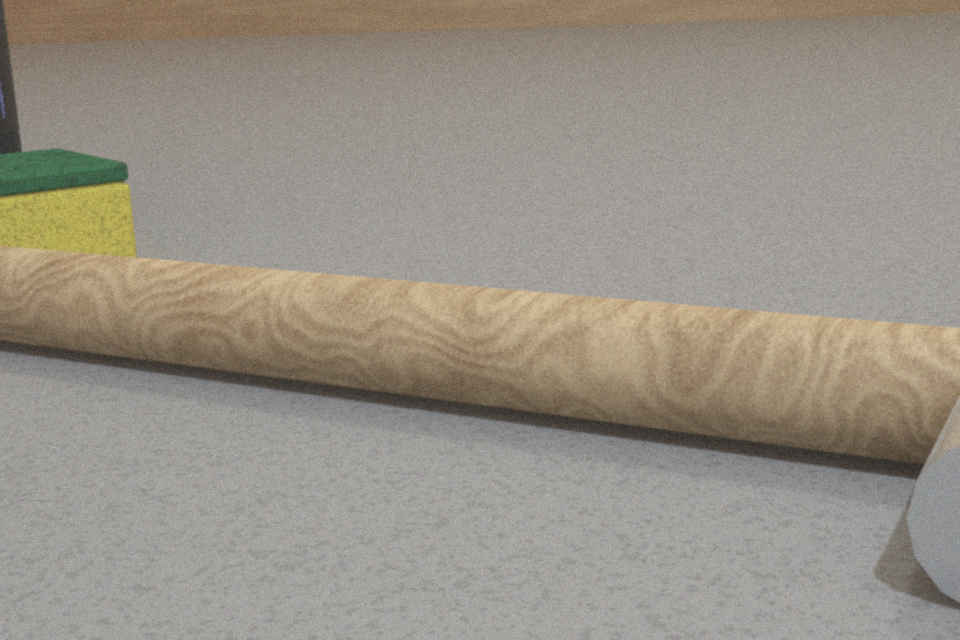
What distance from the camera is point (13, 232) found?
0.397 meters

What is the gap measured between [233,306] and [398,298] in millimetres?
41

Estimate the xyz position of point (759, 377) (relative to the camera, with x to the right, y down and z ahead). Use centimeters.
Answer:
(5.0, 1.0, 22.9)

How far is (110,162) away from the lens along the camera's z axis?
1.373 ft

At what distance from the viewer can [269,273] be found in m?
0.289

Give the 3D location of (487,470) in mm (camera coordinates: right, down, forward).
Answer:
(1, 28, 236)

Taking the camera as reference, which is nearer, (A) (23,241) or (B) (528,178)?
(A) (23,241)

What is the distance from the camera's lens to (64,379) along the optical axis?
302 millimetres

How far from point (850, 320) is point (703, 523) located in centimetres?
5.1

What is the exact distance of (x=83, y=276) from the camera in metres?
0.307

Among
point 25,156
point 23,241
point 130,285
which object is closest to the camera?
point 130,285

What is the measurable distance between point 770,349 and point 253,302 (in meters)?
0.116

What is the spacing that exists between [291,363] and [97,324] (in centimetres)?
5.6

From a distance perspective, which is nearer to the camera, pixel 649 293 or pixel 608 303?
pixel 608 303

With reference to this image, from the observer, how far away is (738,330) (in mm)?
234

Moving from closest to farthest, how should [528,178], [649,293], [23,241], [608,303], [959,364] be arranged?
[959,364] → [608,303] → [649,293] → [23,241] → [528,178]

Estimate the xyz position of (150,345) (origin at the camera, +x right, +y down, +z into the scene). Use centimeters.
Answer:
(-7.7, 0.6, 29.8)

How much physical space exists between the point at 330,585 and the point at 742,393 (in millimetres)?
84

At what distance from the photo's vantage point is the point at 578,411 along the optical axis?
251mm

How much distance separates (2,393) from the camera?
293 millimetres

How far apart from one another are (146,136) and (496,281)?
1.664ft

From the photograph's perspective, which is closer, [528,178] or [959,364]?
[959,364]

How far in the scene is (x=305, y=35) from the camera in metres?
2.664
